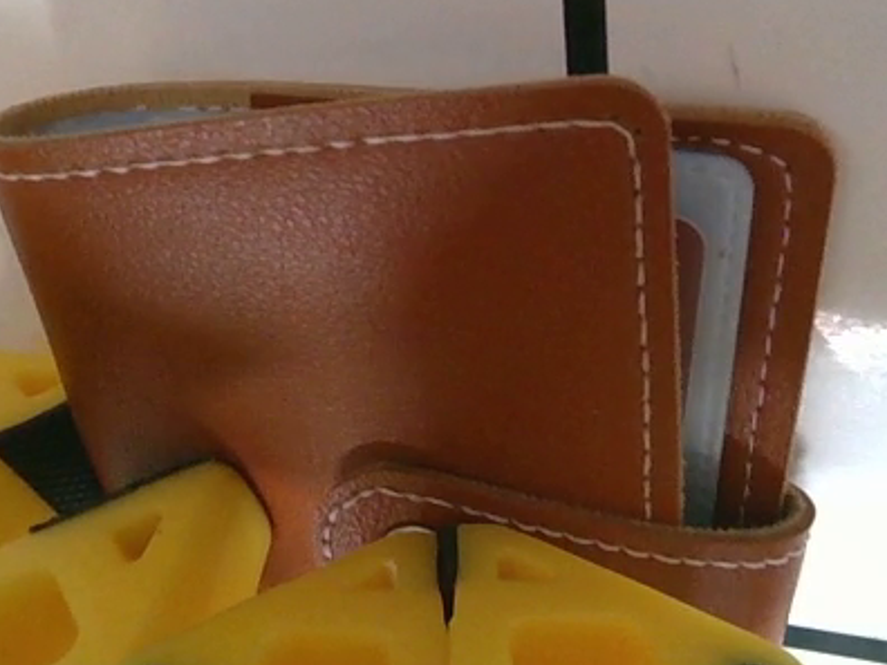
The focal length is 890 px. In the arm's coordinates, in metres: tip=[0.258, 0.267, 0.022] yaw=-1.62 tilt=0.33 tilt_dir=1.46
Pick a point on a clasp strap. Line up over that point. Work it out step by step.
Clasp strap: pixel (565, 529)
Where the gripper would land: (489, 478)
Error right in the picture ≈ 0.013 m
Error up in the picture ≈ 0.010 m (measured in the arm's xy plane; from this camera angle, the point appears below the landing spot)
Picture right, in the arm's axes = (cos(yaw), sin(yaw)) = (cos(-1.62), sin(-1.62)) = (-0.049, -0.999)
Picture up, in the arm's axes = (-sin(yaw), cos(yaw)) = (0.999, -0.049)
Move = error right · picture right + error up · picture up = 0.013 · (-0.049, -0.999) + 0.010 · (0.999, -0.049) = (0.009, -0.013) m
New position = tip + move = (0.258, 0.267) + (0.009, -0.013) = (0.267, 0.254) m
Length of the move = √(0.009² + (-0.013)²) = 0.016 m
Lined up before moving (within 0.02 m)? 0.016 < 0.02, so yes
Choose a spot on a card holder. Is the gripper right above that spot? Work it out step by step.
Card holder: pixel (363, 283)
Where the gripper would land: (489, 478)
Error right in the picture ≈ -0.007 m
Error up in the picture ≈ 0.034 m
Picture right, in the arm's axes = (cos(yaw), sin(yaw)) = (cos(-1.62), sin(-1.62)) = (-0.049, -0.999)
Picture up, in the arm's axes = (-sin(yaw), cos(yaw)) = (0.999, -0.049)
Move = error right · picture right + error up · picture up = -0.007 · (-0.049, -0.999) + 0.034 · (0.999, -0.049) = (0.034, 0.005) m
New position = tip + move = (0.258, 0.267) + (0.034, 0.005) = (0.292, 0.272) m
Length of the move = √(0.034² + 0.005²) = 0.034 m
Lined up (within 0.02 m)? 0.034 ≥ 0.02, so no
